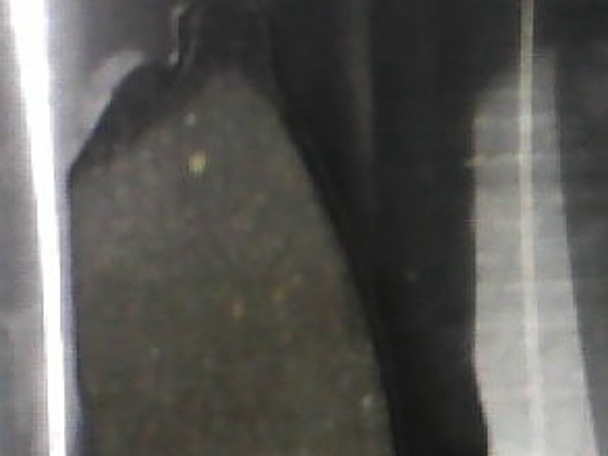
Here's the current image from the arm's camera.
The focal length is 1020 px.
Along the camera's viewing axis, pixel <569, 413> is 5.0 inches out.
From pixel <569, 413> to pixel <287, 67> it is 2.1 inches.
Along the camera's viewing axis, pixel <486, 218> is 4.9 inches out.
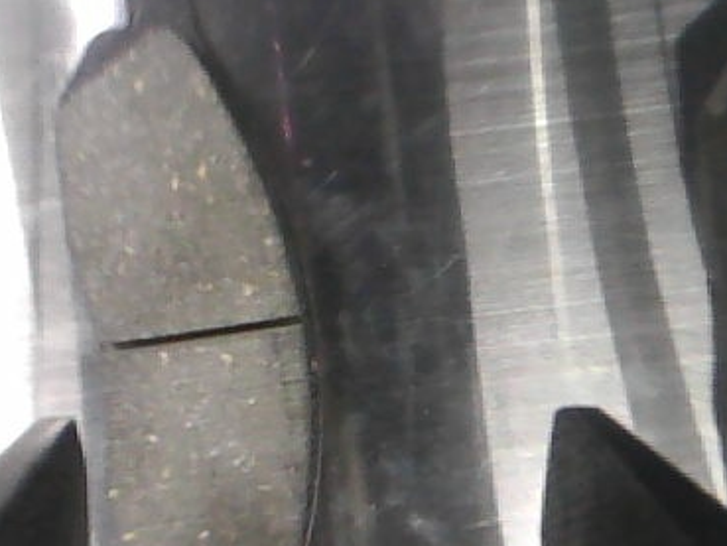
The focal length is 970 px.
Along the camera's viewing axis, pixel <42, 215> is 6.5 inches out.
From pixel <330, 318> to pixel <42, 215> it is 2.1 inches.
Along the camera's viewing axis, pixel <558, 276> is 6.6 inches out.
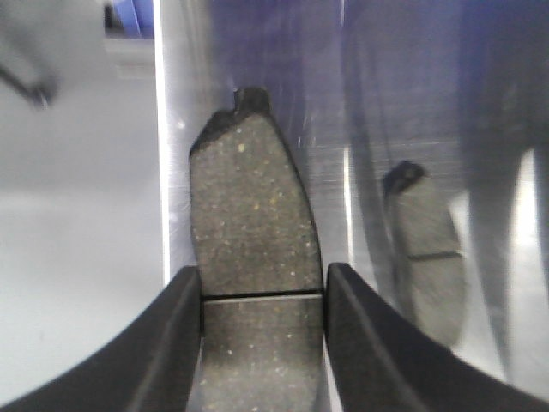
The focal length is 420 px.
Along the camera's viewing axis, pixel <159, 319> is 3.4 inches out.
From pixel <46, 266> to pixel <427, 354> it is 46.6 inches.
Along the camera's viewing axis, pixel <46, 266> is 43.1 inches out.
